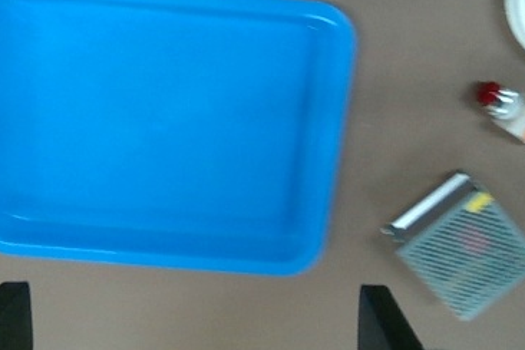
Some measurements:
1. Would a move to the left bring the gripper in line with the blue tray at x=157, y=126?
Yes.
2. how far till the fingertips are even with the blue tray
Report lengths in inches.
About 14 in.
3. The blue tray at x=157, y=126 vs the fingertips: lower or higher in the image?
Higher.
